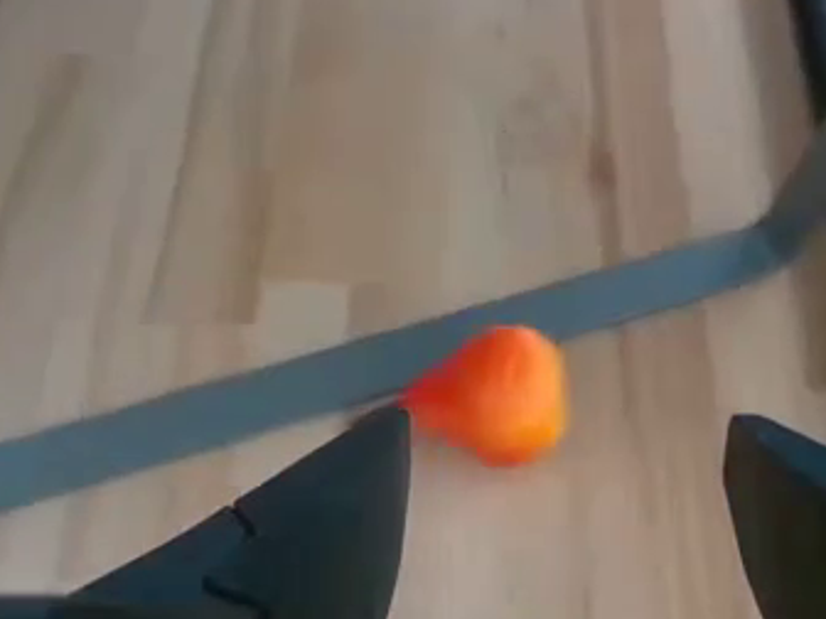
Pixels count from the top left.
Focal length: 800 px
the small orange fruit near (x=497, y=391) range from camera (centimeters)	16.9
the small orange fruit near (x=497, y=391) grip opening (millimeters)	32
